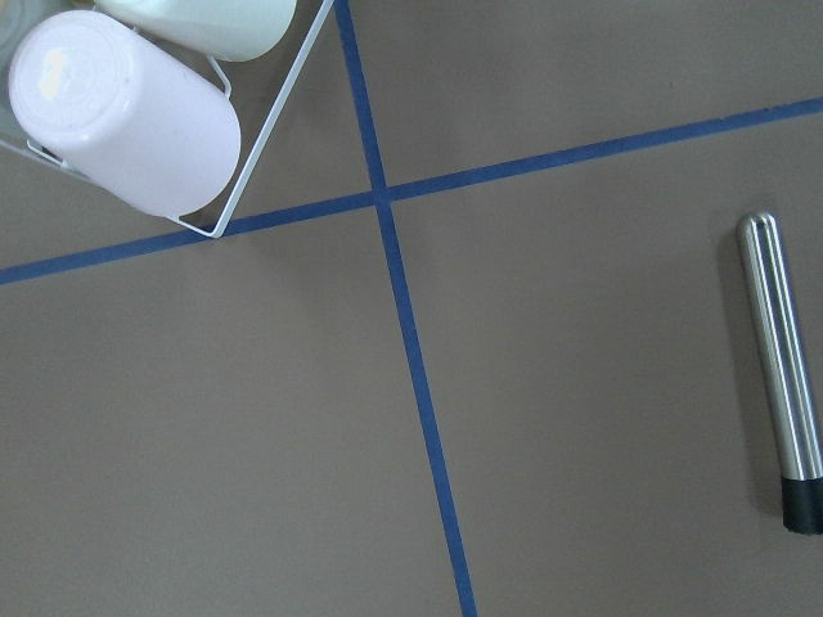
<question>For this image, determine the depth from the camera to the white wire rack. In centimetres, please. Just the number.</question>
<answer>39.4</answer>
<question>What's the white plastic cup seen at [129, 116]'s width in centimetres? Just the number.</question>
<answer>6.1</answer>
